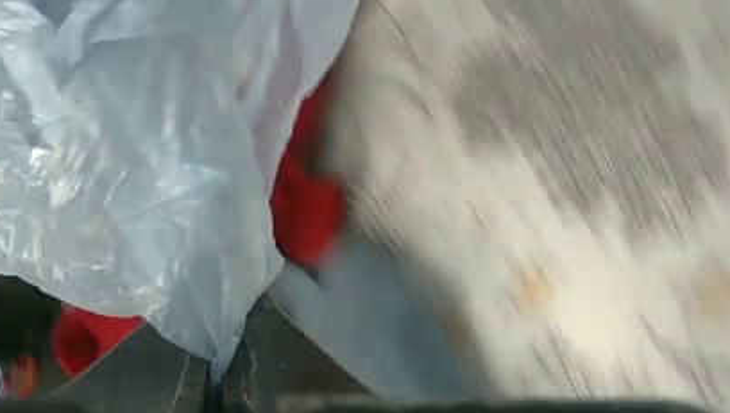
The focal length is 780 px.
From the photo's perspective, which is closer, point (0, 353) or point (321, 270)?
point (321, 270)

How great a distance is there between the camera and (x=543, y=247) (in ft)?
0.99

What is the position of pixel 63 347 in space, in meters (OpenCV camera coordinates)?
(-0.177, 0.084, 0.435)

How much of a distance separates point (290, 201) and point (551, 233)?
0.12 metres

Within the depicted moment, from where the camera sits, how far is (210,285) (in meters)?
0.11

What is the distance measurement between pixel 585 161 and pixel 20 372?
0.43m

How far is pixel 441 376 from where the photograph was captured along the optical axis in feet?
0.95

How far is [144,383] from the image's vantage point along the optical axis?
0.08 meters

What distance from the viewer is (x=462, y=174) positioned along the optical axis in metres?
0.33

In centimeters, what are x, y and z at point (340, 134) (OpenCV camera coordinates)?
(-1.3, -3.5, 38.1)

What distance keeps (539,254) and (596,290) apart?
0.083 ft

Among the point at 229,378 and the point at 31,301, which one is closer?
the point at 229,378

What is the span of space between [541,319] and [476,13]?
0.434 feet

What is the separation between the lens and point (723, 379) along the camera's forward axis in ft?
0.84

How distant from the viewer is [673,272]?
271mm

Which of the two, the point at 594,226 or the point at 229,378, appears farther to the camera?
the point at 594,226

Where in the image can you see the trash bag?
(140, 86)

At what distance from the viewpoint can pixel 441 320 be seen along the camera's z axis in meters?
0.32
